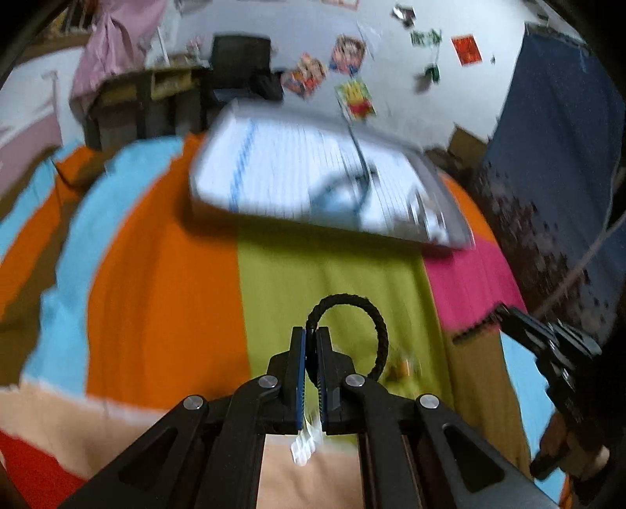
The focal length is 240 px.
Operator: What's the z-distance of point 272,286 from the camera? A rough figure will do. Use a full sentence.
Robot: The z-distance from the camera to point 272,286 is 9 inches.
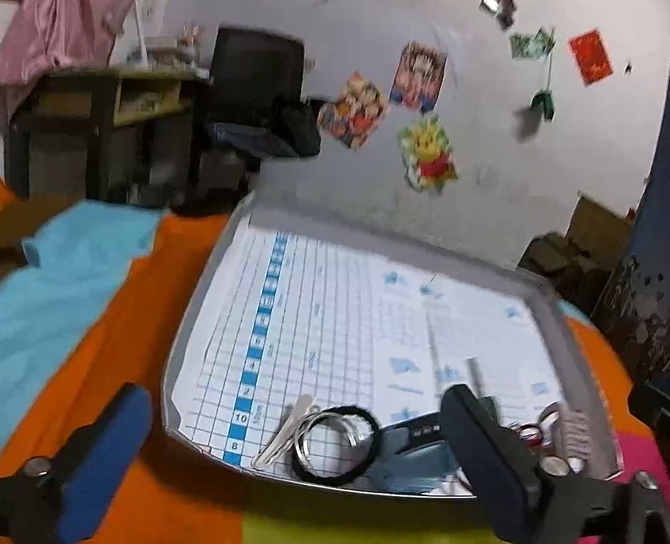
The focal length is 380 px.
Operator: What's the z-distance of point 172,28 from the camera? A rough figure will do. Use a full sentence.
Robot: The z-distance from the camera to point 172,28 is 62 inches.
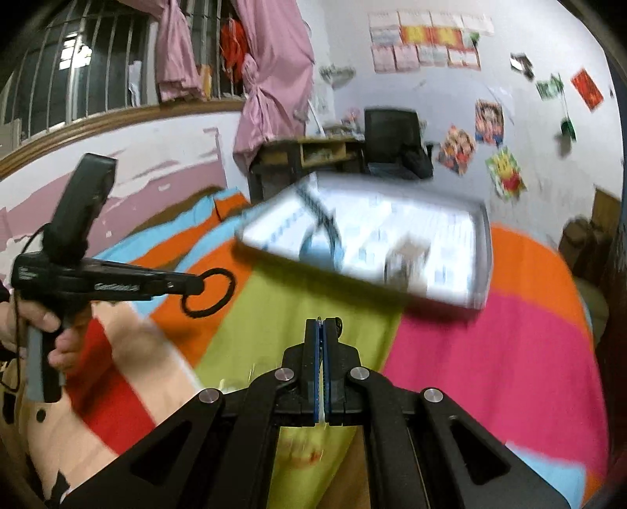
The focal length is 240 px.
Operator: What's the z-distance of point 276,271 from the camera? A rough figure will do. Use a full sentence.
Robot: The z-distance from the camera to point 276,271 is 13 inches.
